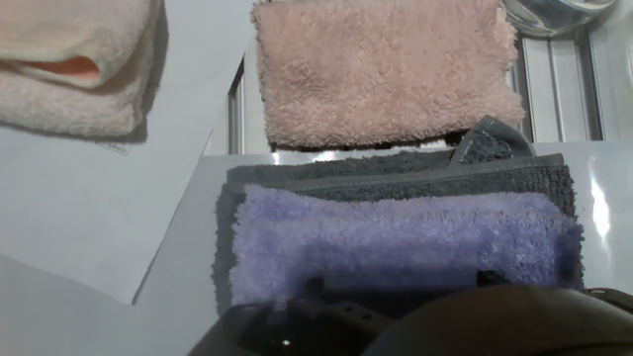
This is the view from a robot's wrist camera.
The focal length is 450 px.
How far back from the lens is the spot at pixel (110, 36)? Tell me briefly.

Somewhere near 23.2cm.

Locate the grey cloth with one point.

(397, 177)

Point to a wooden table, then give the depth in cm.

There isn't a wooden table in this view.

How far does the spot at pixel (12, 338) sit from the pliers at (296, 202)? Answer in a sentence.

This photo doesn't show any pliers.

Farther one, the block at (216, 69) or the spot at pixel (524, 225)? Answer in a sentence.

I'd need a view that shows the block, and this one doesn't.

